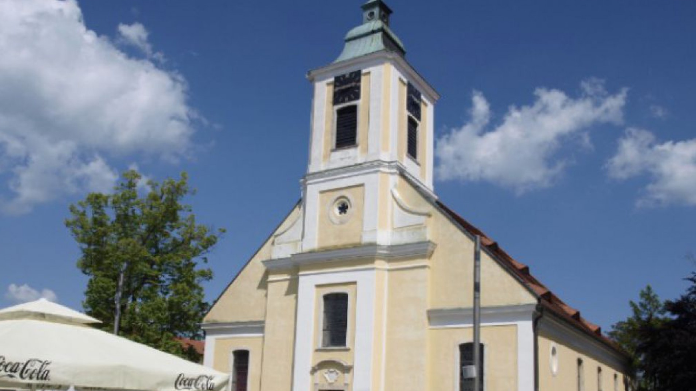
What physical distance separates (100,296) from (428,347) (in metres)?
15.3

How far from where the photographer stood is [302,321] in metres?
25.7

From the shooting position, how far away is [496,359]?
2218 cm

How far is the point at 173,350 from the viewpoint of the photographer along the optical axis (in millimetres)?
30590

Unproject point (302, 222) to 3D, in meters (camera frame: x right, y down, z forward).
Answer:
(-1.74, 1.03, 27.52)

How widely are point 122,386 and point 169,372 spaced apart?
0.71 m

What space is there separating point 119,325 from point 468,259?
53.0 feet

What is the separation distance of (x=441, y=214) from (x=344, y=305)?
184 inches

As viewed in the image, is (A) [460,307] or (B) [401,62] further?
(B) [401,62]

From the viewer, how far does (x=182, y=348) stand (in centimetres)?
3123

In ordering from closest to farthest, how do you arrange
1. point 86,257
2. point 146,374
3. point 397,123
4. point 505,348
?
point 146,374 < point 505,348 < point 397,123 < point 86,257

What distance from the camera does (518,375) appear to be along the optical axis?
21.6 metres

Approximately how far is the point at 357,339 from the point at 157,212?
42.5 ft

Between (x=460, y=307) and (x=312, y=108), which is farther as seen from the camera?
(x=312, y=108)

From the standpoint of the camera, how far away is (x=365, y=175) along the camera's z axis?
85.7 feet

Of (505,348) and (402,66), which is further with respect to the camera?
(402,66)

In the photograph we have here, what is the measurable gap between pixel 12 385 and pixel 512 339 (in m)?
14.8

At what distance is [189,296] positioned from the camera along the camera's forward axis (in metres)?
31.3

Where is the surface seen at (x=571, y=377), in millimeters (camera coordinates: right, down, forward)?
(7956, 6478, 25526)

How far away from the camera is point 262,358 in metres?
26.7

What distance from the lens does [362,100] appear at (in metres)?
27.1

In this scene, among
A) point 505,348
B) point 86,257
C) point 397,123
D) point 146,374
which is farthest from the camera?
point 86,257

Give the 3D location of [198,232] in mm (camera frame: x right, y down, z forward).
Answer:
(-6941, 1739, 33410)
